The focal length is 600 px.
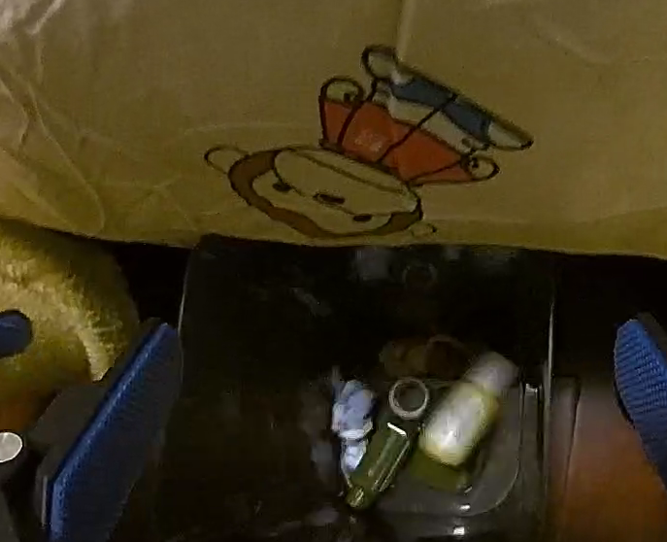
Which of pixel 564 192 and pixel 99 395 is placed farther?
pixel 564 192

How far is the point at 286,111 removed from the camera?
15.9 cm

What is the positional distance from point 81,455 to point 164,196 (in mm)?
167

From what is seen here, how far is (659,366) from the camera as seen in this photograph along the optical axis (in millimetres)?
95

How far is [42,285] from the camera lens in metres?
0.396

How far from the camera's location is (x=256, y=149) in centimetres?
18.3

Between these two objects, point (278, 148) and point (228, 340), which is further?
point (228, 340)

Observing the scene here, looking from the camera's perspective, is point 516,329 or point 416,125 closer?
point 416,125

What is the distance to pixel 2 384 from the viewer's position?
360 millimetres

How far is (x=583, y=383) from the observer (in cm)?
27.9

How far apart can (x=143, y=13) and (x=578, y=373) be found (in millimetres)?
253

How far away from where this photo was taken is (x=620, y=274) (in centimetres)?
28.0

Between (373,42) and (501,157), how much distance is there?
5.5cm

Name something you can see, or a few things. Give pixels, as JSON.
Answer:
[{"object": "cream bottle", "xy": [467, 413]}, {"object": "green bottle", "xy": [388, 450]}]

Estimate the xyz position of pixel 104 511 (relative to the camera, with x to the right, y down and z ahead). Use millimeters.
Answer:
(-36, 39, 84)

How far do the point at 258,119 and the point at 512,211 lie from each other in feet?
0.288

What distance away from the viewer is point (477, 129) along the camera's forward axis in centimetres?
14.9

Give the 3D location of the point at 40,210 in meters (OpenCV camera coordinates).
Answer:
(-0.155, -0.026, 0.289)
